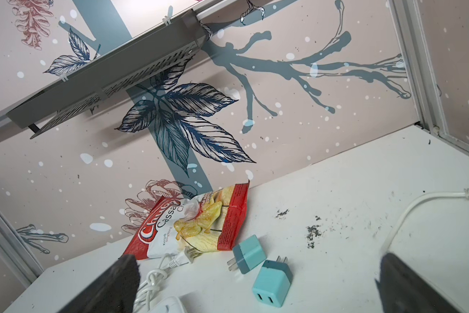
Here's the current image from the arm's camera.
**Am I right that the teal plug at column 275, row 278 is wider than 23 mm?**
yes

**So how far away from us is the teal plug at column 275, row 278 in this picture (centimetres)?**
roughly 32.5 cm

